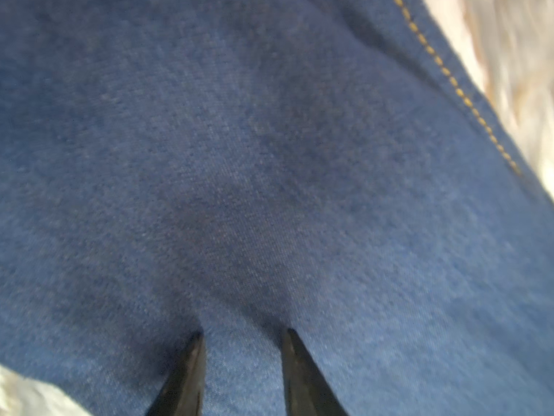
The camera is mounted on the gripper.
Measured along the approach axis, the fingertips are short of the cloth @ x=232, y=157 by 19 millimetres.
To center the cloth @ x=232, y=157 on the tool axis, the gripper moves 3 millimetres to the left and 63 millimetres up.
